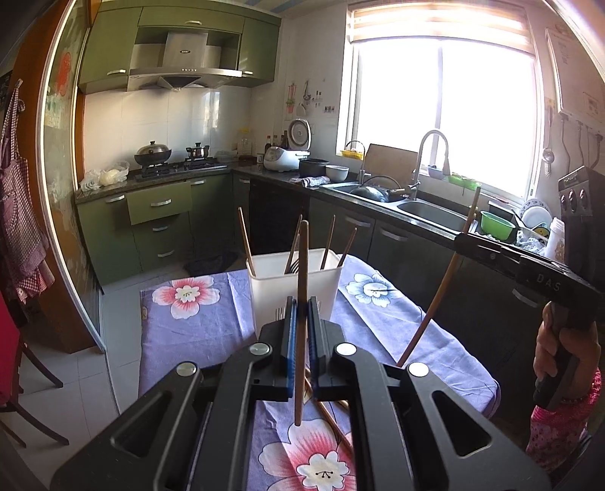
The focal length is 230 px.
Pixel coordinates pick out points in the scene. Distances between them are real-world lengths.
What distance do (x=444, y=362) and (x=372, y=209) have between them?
0.704 meters

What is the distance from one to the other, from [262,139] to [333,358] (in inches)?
93.56

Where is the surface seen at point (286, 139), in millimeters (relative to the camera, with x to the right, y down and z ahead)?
(-119, -937, 1870)

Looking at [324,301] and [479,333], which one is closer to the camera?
[324,301]

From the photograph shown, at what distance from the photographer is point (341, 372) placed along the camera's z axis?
7.2 cm

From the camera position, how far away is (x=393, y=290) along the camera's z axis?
55.8cm

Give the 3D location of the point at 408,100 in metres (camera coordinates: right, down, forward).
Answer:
(0.737, -0.999, 1.227)

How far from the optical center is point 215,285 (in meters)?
0.536

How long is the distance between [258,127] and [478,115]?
1992 millimetres

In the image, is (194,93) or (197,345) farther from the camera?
(194,93)

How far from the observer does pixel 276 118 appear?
1.958 metres

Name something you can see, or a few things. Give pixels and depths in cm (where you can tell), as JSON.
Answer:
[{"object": "white utensil holder", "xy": [265, 287], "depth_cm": 32.0}, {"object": "purple flowered cloth", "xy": [197, 325], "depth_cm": 41.3}, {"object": "sink", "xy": [431, 213], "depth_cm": 110.8}, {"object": "wooden chopstick", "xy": [301, 264]}]

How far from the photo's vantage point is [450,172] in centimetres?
90.0

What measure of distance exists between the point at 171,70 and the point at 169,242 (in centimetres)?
135.4

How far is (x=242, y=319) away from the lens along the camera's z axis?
445mm

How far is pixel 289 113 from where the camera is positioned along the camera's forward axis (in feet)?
6.140

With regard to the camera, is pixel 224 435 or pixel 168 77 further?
pixel 168 77

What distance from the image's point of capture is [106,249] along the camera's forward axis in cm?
125.4
